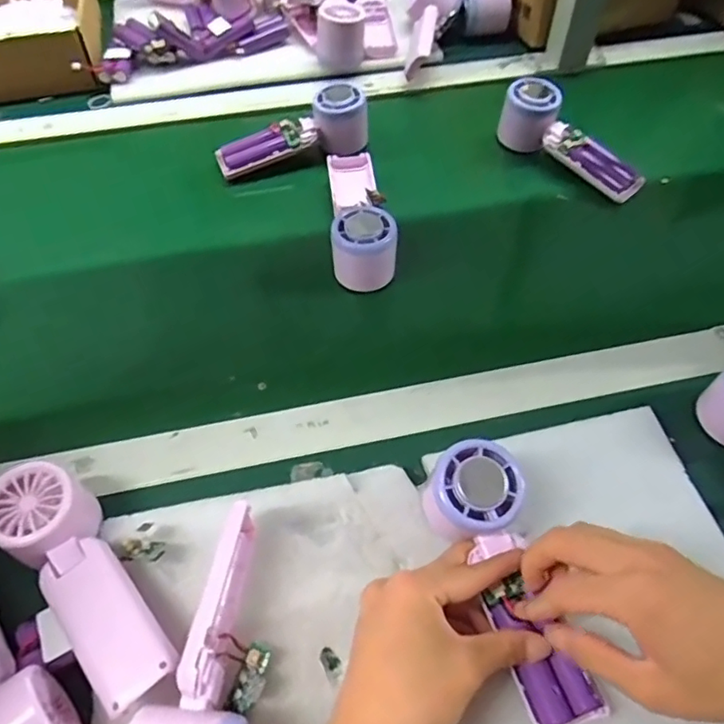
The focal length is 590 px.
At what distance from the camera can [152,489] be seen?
42.3 cm

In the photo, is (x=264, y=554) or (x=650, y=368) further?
(x=650, y=368)

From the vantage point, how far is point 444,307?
2.664ft

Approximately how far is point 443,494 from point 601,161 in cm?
40.9

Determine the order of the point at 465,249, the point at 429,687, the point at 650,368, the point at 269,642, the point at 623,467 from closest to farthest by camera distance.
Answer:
the point at 429,687, the point at 269,642, the point at 623,467, the point at 650,368, the point at 465,249

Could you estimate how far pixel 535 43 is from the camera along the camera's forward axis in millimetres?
728

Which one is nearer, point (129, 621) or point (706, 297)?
point (129, 621)

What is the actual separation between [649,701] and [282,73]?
723 mm

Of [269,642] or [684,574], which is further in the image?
[269,642]

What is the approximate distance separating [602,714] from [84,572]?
1.005 ft

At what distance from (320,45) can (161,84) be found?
0.194m

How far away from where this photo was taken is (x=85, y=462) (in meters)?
0.436

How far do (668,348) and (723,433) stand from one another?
80mm

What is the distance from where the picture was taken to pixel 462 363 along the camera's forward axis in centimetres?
83.2

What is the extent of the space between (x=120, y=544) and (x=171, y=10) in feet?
2.302

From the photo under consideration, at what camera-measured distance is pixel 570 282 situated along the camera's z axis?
2.193 ft

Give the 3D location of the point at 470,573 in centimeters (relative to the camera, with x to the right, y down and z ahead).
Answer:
(5.9, 11.6, 32.4)

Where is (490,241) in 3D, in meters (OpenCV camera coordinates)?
(0.159, -0.148, 0.728)

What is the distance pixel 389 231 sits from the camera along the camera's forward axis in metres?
0.503

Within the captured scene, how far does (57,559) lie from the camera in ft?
1.175

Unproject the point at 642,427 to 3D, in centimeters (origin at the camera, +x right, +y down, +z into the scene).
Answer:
(20.2, 4.7, 42.5)

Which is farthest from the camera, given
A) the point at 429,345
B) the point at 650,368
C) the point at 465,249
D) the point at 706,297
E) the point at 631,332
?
the point at 429,345

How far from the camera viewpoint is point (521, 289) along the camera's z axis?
733mm
